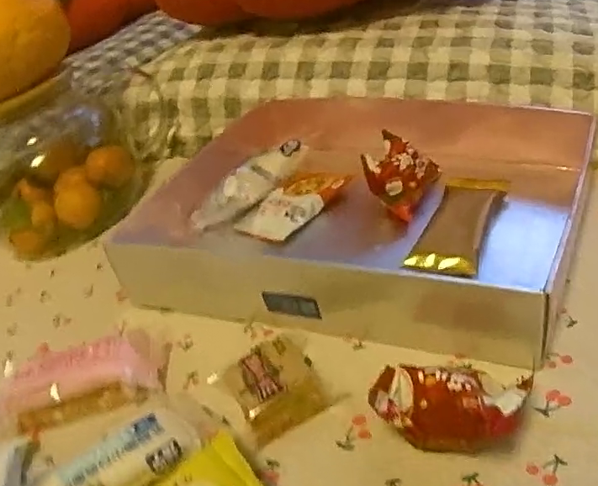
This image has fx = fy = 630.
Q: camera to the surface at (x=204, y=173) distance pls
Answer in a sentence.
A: The camera is 440 mm from the surface at (x=204, y=173).
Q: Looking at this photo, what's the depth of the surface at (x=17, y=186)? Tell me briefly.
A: Somewhere near 481 mm.
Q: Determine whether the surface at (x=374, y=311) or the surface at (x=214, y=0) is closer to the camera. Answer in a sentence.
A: The surface at (x=374, y=311) is closest.
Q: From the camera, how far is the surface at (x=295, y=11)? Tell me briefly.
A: 514 mm from the camera.
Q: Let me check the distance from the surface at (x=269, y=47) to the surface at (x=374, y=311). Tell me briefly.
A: 320 mm or so.
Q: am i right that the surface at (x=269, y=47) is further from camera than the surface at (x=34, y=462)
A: Yes.
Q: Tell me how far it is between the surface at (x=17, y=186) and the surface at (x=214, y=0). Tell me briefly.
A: Close to 228 mm.
